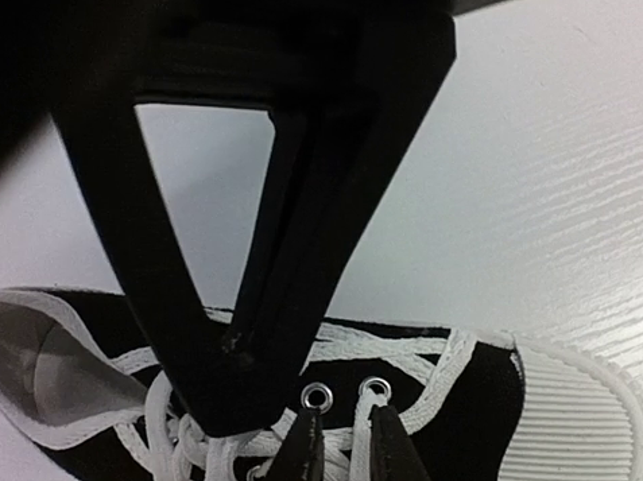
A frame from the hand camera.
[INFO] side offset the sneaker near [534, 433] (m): right by 0.048
